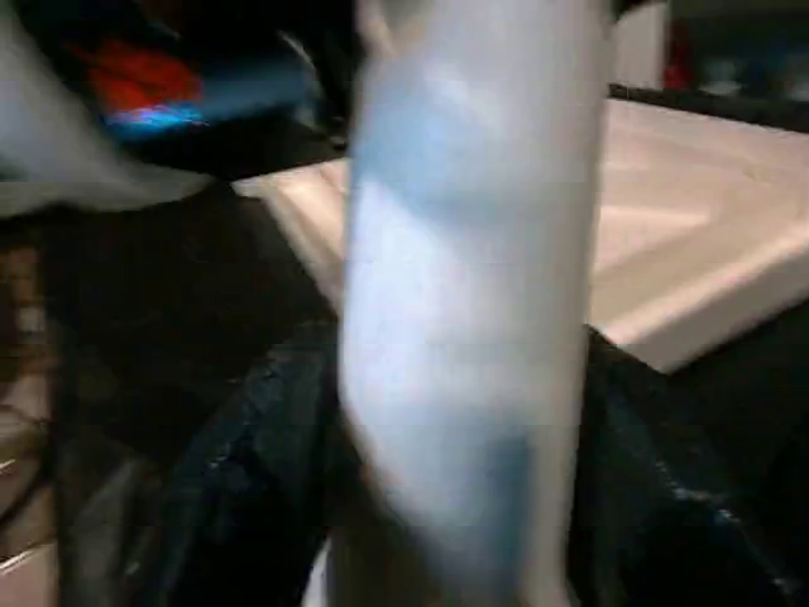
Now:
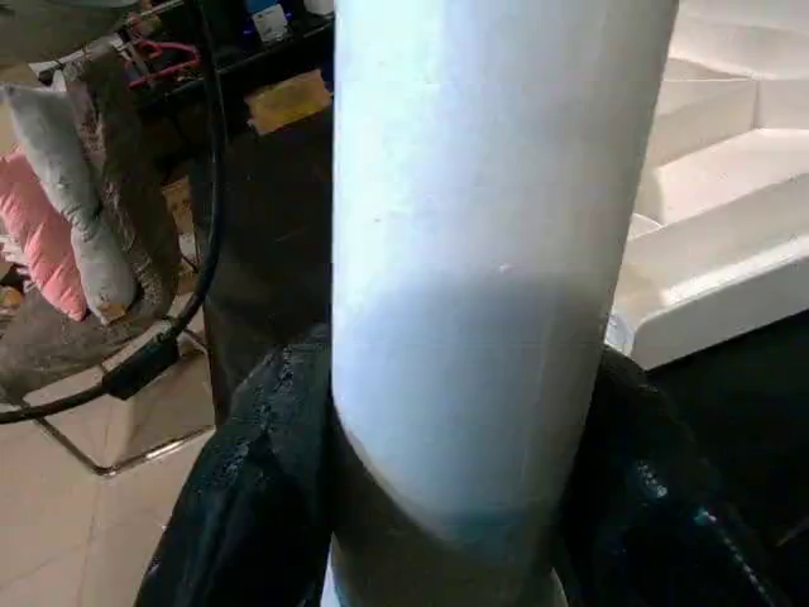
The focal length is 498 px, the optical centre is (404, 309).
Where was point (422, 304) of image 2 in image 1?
moved
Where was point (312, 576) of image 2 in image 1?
on the gripper
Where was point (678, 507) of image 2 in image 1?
on the gripper
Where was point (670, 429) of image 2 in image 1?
on the gripper
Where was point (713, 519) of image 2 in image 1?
on the gripper
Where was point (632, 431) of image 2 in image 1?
on the gripper
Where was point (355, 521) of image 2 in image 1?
on the gripper
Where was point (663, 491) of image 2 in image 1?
on the gripper
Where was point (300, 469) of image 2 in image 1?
on the gripper
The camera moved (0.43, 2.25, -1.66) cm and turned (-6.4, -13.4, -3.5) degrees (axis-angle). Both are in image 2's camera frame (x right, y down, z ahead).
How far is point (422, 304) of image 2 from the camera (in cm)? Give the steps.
Same point in image 1: it moved, so can't triangulate
Estimated depth ≈ 6.0 cm
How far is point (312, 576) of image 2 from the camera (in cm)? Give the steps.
Same point in image 1: it moves with the camera, so can't triangulate
Estimated depth ≈ 6.7 cm
